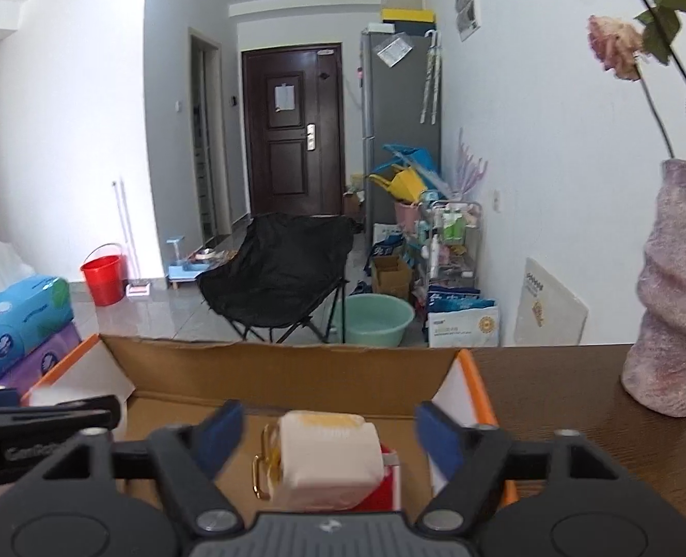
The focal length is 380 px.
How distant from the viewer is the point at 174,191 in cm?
267.7

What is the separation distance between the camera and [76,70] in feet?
6.334

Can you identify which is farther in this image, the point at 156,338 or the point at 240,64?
the point at 240,64

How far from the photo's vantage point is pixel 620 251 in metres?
0.711

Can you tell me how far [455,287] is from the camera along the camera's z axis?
1775 mm

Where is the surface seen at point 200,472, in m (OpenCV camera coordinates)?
(-0.029, 0.038, 0.066)

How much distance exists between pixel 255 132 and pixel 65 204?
2.406 m

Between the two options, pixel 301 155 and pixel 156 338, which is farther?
pixel 301 155

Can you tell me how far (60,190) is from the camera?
7.351ft

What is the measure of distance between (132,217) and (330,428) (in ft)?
8.808

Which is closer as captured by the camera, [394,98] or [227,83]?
[394,98]

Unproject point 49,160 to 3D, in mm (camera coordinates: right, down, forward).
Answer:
(-2163, -953, 2153)

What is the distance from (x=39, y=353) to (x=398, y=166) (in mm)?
2409

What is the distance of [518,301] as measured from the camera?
1305 mm

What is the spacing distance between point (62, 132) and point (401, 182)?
95.69 inches

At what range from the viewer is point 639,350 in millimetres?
302

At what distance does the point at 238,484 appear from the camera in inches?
9.25

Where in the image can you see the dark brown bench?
(563,399)
